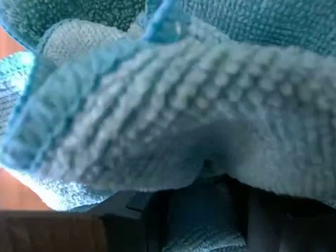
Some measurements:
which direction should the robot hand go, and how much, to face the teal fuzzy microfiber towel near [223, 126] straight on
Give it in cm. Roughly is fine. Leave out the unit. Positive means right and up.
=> [0, 4]
